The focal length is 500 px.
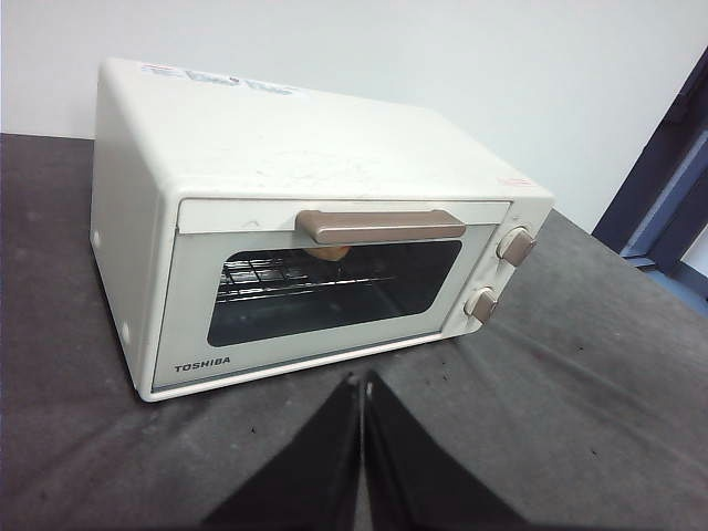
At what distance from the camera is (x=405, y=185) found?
377 millimetres

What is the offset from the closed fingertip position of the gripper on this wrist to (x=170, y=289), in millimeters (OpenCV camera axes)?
(-120, -15, 190)

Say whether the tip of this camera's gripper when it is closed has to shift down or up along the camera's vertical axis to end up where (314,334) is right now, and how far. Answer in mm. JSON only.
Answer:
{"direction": "down", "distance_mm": 28}

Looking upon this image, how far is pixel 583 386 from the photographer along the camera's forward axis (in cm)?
60.1

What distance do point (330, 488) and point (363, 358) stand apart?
444mm

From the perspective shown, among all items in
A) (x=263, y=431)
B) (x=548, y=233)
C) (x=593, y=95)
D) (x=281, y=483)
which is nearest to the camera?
(x=281, y=483)

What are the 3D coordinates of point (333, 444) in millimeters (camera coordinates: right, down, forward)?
(-5, 30, 85)

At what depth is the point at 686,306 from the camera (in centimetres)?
90.2

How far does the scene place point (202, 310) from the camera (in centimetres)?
34.0

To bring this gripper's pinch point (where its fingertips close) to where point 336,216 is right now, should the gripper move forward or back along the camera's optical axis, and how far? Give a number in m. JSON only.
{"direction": "forward", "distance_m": 0.208}

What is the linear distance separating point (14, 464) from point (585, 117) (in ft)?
4.464

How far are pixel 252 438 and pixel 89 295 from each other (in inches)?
8.27

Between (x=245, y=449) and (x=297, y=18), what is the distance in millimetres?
606

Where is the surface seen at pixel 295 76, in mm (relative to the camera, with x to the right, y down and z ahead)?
(-104, -298, 792)

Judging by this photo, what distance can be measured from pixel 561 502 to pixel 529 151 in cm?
98.3

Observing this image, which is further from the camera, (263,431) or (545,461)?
(545,461)

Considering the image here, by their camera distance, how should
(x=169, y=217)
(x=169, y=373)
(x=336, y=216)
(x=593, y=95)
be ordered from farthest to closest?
1. (x=593, y=95)
2. (x=169, y=373)
3. (x=336, y=216)
4. (x=169, y=217)

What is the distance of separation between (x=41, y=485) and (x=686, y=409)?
2.255ft

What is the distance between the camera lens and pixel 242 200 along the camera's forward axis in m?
0.298

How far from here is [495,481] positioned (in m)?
0.442

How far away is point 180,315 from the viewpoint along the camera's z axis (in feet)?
1.089

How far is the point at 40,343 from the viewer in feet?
1.340

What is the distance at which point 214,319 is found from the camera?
0.351m

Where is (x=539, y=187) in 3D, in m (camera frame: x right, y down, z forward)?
(0.169, -0.075, 0.482)

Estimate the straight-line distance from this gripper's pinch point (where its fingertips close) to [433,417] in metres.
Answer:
0.380

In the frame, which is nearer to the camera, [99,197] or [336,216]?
[336,216]

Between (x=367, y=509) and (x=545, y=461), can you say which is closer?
(x=367, y=509)
